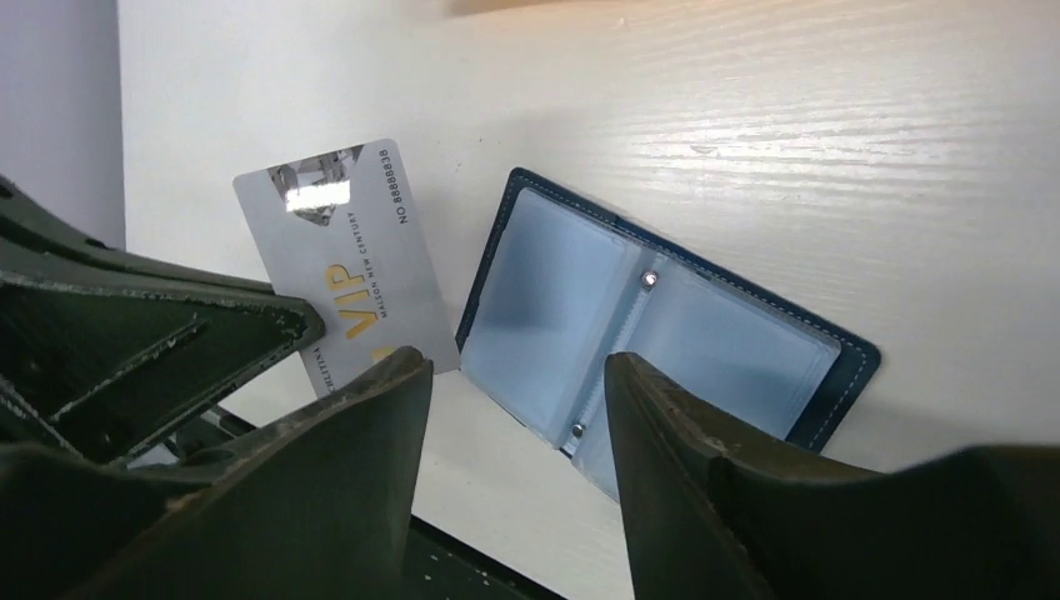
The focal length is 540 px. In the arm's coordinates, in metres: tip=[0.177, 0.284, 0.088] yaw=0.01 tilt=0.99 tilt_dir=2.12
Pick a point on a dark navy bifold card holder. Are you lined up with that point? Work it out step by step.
Dark navy bifold card holder: at (590, 290)
Going straight down, the gripper lands at: (637, 334)
Offset right in the picture: about -0.021 m
Offset up in the picture: about 0.015 m
Picture right, in the arm's axes = (cos(yaw), sin(yaw)) = (cos(0.01), sin(0.01)) = (1.000, 0.010)
Picture up, in the arm's axes = (-sin(yaw), cos(yaw)) = (-0.010, 1.000)
Move = offset right * picture right + offset up * picture up = -0.021 * (1.000, 0.010) + 0.015 * (-0.010, 1.000) = (-0.021, 0.015) m
Target = tip + move = (0.177, 0.284) + (-0.021, 0.015) = (0.156, 0.299) m
Length of the move = sqrt((-0.021)^2 + 0.015^2) = 0.026 m
Lined up (within 0.02 m)? 0.026 >= 0.02, so no
